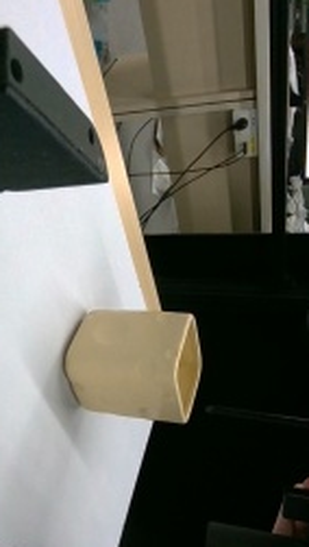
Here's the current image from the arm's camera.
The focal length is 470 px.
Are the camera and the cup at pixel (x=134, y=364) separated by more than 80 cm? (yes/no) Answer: no
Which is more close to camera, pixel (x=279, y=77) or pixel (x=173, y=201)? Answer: pixel (x=279, y=77)
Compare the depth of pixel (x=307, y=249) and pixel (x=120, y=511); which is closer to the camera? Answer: pixel (x=120, y=511)
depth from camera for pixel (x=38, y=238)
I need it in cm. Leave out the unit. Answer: 38.6
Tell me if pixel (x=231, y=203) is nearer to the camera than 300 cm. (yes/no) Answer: yes
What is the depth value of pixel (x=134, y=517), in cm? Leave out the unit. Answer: 109.6
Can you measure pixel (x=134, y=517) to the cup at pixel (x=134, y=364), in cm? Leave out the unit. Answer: 87.0
